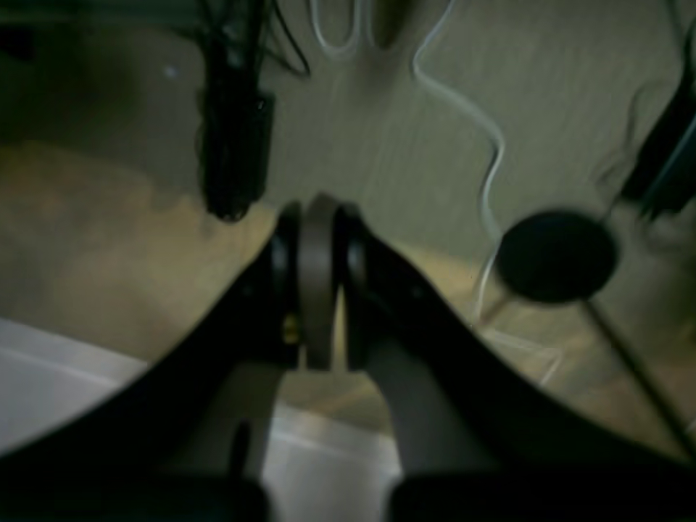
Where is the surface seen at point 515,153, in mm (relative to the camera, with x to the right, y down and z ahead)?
(155, -100, 373)

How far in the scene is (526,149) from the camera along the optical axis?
0.370m

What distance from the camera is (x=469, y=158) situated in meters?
0.381

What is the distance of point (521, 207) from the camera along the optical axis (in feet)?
1.308

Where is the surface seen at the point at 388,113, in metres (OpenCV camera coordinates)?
(0.037, -0.137, 0.370)

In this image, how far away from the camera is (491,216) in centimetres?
40.6

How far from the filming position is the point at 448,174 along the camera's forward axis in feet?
1.286

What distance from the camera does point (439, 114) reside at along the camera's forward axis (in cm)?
36.5

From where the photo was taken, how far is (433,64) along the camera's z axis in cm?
34.4

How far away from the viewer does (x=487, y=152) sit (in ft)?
1.235

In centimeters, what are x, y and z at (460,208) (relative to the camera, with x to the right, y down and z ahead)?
(11.4, -5.3, 40.6)

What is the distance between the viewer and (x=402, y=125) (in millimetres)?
374
